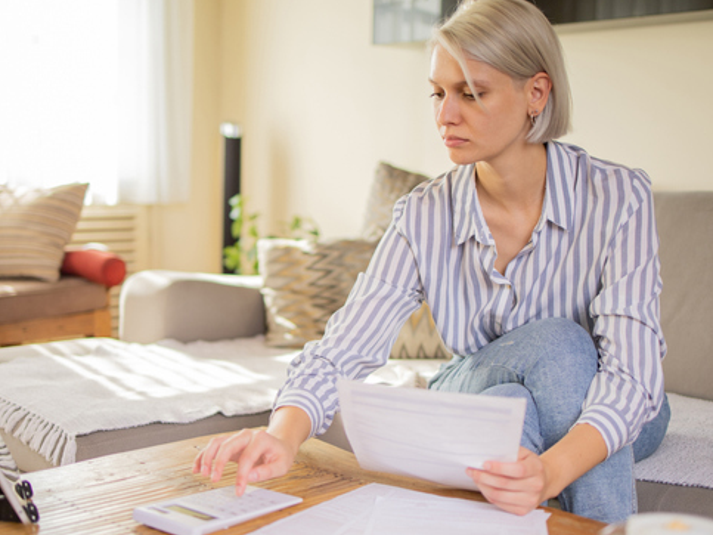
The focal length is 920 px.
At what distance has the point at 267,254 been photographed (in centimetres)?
270

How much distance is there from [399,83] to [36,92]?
4.99 ft

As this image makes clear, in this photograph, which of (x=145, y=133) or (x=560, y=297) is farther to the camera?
(x=145, y=133)

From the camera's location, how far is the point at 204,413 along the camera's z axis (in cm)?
179

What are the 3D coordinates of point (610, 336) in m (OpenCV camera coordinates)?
(0.34, 0.09, 1.24)

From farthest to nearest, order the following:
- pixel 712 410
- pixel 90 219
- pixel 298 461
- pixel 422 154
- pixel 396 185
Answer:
pixel 90 219 → pixel 422 154 → pixel 396 185 → pixel 712 410 → pixel 298 461

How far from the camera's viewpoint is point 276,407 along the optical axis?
1.22m

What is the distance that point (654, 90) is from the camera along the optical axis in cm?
264

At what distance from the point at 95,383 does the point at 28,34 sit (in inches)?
89.6

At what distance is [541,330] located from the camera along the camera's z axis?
1.26 metres

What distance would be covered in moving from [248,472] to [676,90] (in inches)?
77.9

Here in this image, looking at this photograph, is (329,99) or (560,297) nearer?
(560,297)

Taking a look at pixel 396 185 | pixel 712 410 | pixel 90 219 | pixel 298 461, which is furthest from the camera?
pixel 90 219

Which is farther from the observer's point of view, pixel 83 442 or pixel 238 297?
pixel 238 297

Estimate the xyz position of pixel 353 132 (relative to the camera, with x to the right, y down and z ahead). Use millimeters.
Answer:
(-12, -540, 3714)

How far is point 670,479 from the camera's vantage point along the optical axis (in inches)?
57.1

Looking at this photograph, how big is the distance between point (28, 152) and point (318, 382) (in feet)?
9.61

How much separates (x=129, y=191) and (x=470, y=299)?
2.97m

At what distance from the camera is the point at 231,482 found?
111 centimetres

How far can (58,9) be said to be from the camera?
12.7 ft

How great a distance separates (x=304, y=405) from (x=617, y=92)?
187 centimetres

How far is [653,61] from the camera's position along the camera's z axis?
2.64m

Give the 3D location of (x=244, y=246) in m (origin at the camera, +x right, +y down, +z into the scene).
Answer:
(-0.50, -0.10, 4.14)
